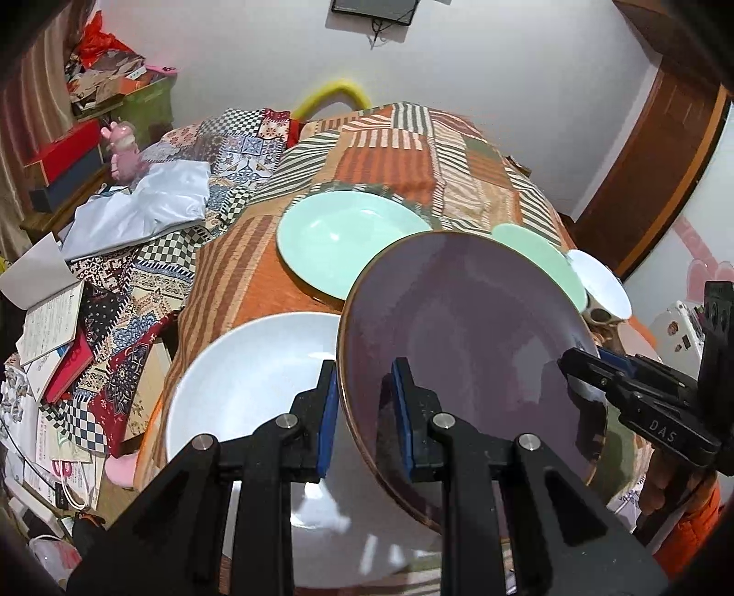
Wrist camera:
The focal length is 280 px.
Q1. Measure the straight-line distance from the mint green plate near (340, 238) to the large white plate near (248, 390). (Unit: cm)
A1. Around 19.4 centimetres.

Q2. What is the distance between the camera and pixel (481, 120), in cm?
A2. Around 139.7 centimetres.

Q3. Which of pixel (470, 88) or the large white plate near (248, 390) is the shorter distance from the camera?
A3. The large white plate near (248, 390).

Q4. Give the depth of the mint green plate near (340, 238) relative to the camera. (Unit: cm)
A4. Around 30.9 centimetres.

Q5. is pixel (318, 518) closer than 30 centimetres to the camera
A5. Yes.

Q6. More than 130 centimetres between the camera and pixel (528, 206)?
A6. No.

